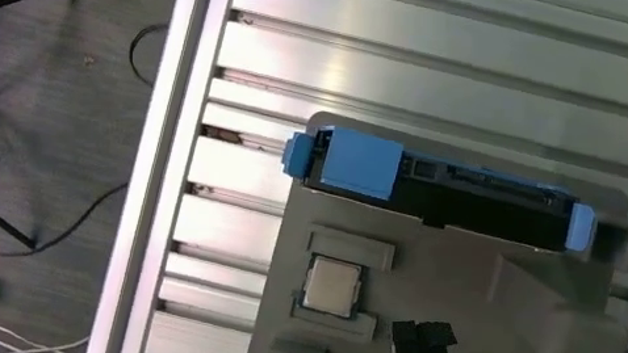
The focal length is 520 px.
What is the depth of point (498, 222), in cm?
19.2
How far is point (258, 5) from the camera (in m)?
0.353
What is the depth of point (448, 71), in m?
0.352
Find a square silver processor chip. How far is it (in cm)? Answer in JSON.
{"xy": [330, 291], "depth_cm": 32.6}
